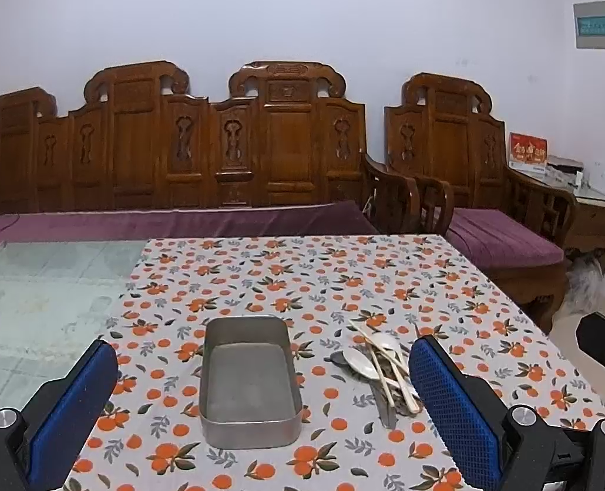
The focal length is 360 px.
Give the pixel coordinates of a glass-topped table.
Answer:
[16,310]

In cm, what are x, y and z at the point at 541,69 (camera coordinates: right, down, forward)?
(143.9, -100.5, 159.0)

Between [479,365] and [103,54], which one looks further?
[103,54]

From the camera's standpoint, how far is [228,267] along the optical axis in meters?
0.813

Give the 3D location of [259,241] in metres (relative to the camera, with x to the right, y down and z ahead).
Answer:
(-0.112, -0.009, 0.945)

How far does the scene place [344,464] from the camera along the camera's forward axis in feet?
1.213

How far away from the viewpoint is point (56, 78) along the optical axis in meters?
1.349

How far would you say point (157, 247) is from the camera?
2.914 feet

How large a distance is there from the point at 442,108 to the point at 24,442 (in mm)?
1871

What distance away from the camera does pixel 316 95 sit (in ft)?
5.041

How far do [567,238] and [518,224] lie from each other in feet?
0.872

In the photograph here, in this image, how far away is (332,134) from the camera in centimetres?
157.7

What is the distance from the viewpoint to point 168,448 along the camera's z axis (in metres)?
0.367

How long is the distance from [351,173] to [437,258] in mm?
811

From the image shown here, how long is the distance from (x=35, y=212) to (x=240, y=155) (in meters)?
1.084

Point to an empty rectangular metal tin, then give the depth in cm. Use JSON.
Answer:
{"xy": [250, 380], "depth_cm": 49.1}

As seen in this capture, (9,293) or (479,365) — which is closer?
(479,365)

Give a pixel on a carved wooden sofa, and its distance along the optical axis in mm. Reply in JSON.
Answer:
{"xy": [175, 158], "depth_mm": 1506}

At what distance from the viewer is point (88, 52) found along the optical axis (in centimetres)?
133.4

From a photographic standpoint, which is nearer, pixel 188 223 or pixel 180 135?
pixel 188 223
